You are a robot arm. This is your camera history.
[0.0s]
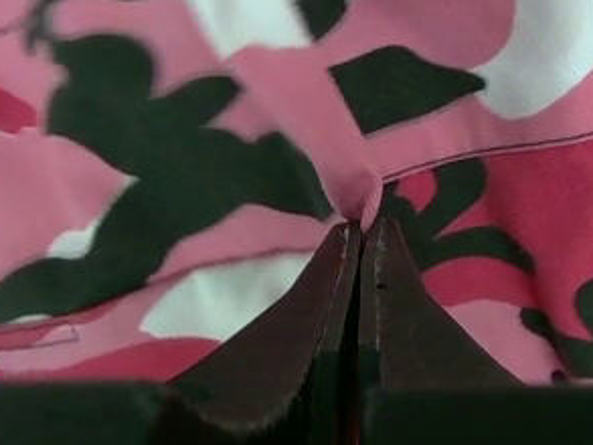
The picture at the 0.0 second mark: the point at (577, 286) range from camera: 20.6 centimeters.
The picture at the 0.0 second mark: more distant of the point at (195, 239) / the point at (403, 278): The point at (195, 239).
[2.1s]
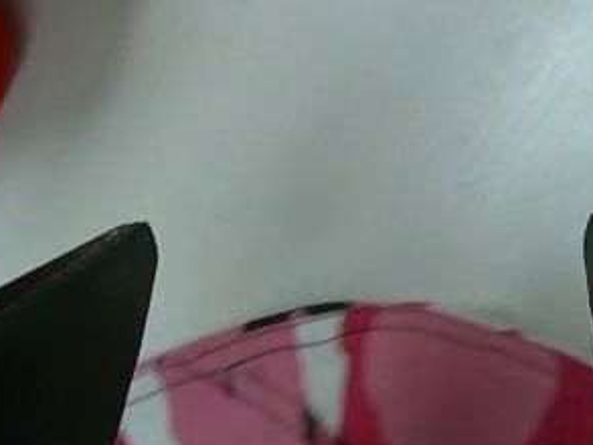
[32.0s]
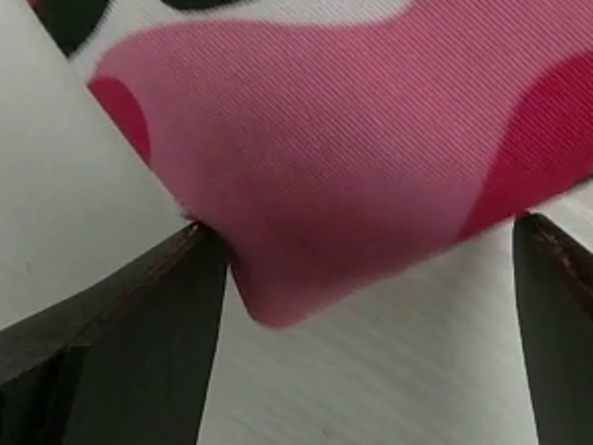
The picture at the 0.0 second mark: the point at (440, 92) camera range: 21.7 centimeters.
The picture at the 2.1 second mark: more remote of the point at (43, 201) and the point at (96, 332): The point at (43, 201).
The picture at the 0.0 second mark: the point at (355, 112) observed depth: 22.5 centimeters.
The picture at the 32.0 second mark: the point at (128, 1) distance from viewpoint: 13.4 centimeters.
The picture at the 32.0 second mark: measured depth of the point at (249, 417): 18.5 centimeters.
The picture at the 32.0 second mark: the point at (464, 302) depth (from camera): 17.0 centimeters.
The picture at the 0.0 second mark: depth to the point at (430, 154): 22.1 centimeters.
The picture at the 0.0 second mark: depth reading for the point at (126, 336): 25.3 centimeters.
